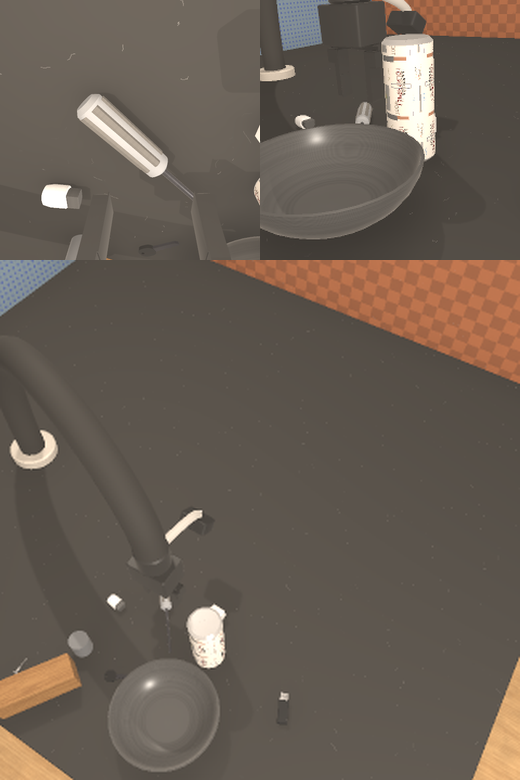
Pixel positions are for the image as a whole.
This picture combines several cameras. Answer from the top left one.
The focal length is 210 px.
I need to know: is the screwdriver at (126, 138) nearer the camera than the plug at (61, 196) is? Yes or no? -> Yes
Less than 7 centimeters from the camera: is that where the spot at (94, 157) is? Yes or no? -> No
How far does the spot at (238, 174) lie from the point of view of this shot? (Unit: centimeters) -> Roughly 16.3 centimeters
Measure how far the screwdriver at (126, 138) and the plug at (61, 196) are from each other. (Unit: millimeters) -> Roughly 85 millimeters
